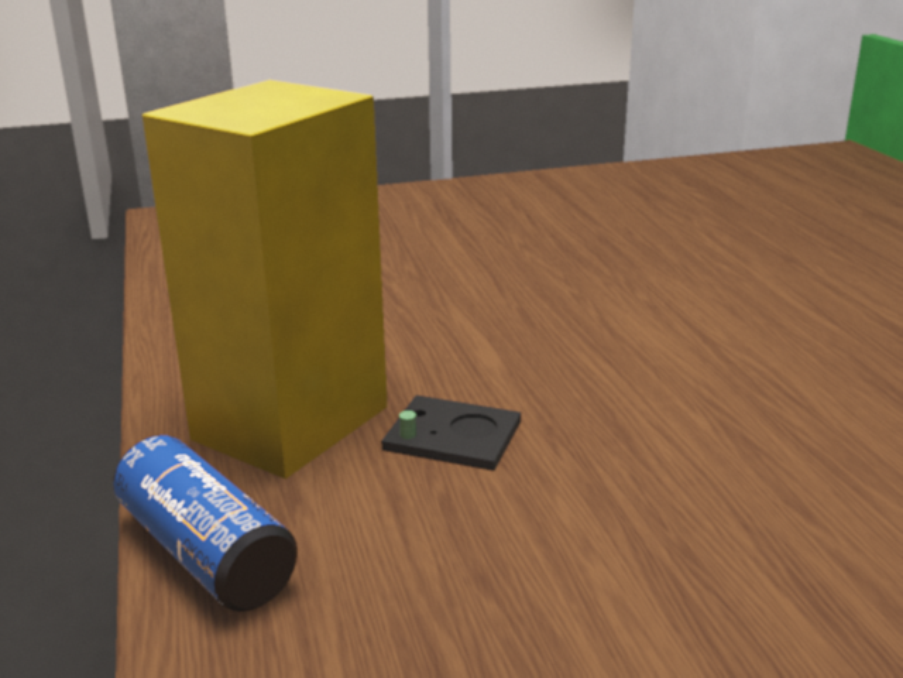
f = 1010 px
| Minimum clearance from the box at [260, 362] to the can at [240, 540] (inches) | 1.7 |
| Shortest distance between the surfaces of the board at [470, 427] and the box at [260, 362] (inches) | 0.7 |
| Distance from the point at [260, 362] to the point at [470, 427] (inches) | 6.6 |
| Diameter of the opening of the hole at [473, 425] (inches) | 1.4 |
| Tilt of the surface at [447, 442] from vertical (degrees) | 89 |
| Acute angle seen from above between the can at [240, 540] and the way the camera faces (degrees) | 41 |
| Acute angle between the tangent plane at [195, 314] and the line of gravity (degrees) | 0 |
